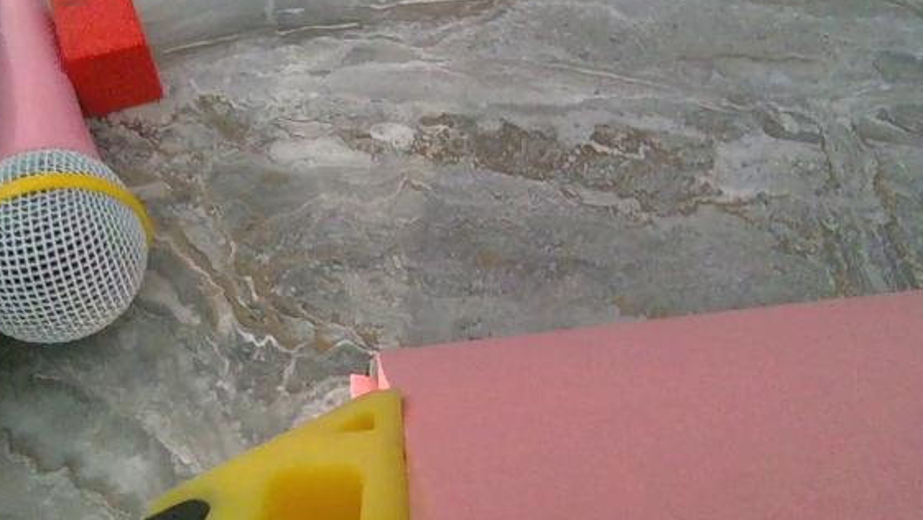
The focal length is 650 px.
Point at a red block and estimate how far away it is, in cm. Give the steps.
Position in the image: (106, 55)
Endpoints: (59, 50), (139, 23)
Size in pixels = sqrt((139 - 59)^2 + (50 - 23)^2) = 84 px
Actual size ≈ 3.0 cm
Depth = focal length * actual size / size in pixels = 650 * 3.0 / 84 = 23.2 cm
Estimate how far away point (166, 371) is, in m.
0.194
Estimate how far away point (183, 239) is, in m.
0.223
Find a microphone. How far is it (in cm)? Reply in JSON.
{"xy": [51, 236], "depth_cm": 16.6}
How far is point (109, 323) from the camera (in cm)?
18.7
